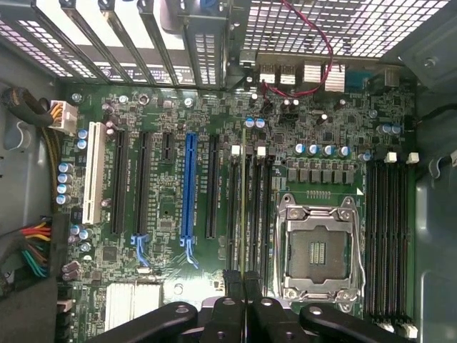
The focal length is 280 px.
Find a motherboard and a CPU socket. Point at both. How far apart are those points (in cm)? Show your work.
Motherboard: pixel (194, 185), depth ≈ 25.1 cm
CPU socket: pixel (319, 264), depth ≈ 25.0 cm
Difference across the image ≈ 13.2 cm
Depth difference = 25.1 - 25.0 = 0.1 cm
Distance = √(difference across the image² + depth difference²) = √(13.2² + 0.1²) = 13.2 cm
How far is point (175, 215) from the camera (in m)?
0.251
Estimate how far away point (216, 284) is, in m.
0.248
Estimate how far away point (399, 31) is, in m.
0.188
